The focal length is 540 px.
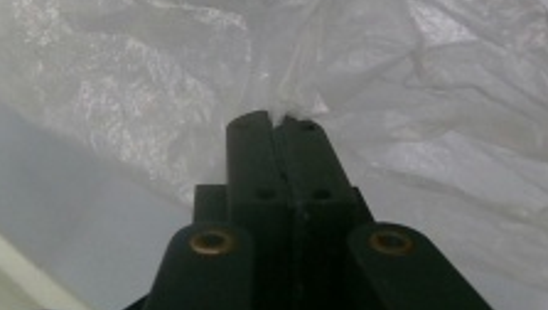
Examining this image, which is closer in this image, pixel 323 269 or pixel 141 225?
pixel 323 269

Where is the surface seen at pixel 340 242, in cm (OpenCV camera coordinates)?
(1.0, 1.3, 8.1)

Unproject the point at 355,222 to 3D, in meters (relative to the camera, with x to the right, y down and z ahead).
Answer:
(0.012, 0.010, 0.082)

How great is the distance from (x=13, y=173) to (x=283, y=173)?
0.128 m

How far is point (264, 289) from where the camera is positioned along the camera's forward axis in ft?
0.270

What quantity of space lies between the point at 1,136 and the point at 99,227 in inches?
1.94

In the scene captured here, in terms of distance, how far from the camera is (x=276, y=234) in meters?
0.082

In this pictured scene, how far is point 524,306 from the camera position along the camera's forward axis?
0.206m

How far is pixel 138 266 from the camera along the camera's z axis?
0.590 ft

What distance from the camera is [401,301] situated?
0.063 meters

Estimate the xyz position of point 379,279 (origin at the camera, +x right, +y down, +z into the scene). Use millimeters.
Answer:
(13, 15, 67)

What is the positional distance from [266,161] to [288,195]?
1.1 centimetres

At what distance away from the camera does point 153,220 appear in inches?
7.34

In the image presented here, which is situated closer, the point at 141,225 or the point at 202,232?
the point at 202,232

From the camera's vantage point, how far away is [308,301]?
0.272 ft

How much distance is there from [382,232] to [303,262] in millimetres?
13

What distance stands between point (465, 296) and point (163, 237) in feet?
0.444

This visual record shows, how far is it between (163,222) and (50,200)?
4.0 centimetres

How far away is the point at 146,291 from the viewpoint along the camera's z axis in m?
0.178

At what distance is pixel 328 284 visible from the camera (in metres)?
0.082
